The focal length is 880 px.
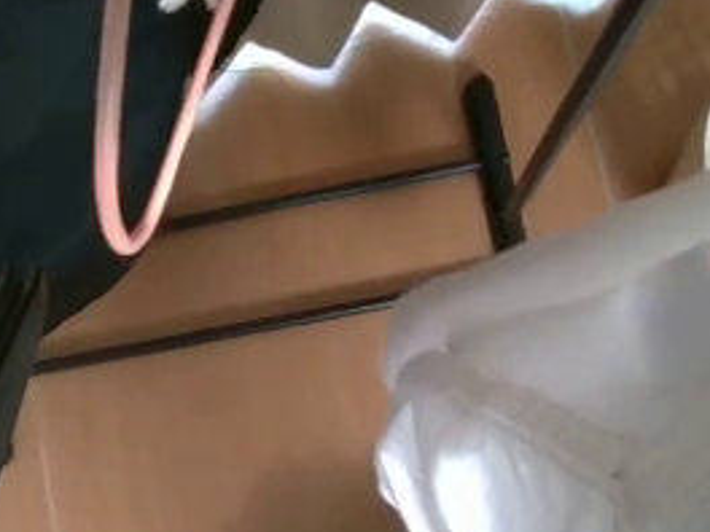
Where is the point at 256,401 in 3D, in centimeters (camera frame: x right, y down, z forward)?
(-13.5, 18.3, 119.0)

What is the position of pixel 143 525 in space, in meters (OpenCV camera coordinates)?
(-0.286, 0.348, 1.158)

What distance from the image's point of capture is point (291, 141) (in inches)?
49.70

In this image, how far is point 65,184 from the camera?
0.413 meters

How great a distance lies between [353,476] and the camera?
116.7 centimetres

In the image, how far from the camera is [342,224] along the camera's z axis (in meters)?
1.236

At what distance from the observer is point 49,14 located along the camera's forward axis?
35.5 cm

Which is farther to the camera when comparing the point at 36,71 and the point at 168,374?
the point at 168,374

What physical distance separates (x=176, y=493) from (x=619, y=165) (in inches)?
29.56

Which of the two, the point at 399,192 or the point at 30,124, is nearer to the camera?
the point at 30,124

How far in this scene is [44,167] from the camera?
15.59 inches

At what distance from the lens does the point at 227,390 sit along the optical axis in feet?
3.920

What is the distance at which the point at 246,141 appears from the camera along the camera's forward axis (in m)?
1.264

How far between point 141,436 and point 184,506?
11.2 centimetres

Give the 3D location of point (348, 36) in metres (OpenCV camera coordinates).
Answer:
(-0.013, -0.308, 1.213)

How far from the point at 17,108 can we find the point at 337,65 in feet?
3.136

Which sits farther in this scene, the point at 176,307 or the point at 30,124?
the point at 176,307

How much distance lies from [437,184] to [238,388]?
392 mm

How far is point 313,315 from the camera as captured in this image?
1.199m

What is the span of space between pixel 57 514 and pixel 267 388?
33.4cm

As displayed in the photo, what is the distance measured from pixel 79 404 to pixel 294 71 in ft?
1.838
